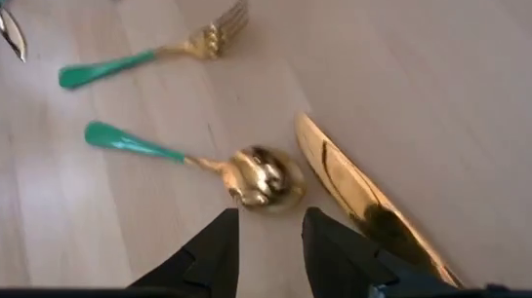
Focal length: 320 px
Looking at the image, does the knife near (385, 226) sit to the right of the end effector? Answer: yes
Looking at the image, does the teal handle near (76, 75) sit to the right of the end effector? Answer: no
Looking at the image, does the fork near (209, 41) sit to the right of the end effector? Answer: no
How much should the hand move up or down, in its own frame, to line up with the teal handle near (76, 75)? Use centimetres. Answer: It's 3.8 centimetres up.
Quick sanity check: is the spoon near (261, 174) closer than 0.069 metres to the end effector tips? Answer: yes
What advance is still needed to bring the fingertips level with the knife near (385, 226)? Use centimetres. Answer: About 2.6 centimetres along the axis.
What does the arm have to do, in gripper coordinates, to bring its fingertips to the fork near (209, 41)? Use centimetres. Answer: The gripper should go 3.4 centimetres left, 6.1 centimetres up and 11.7 centimetres forward.
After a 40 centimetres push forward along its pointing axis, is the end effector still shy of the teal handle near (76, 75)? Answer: no
